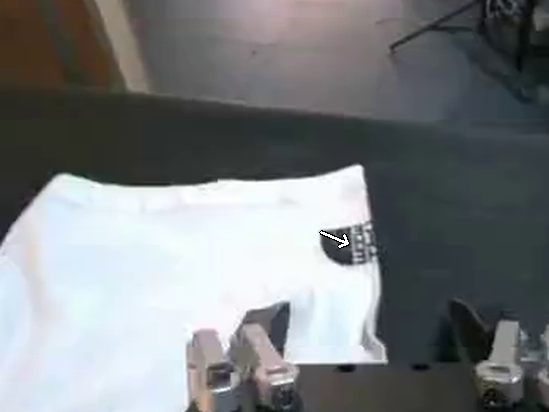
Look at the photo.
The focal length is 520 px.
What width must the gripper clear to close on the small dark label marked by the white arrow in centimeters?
2.6 cm
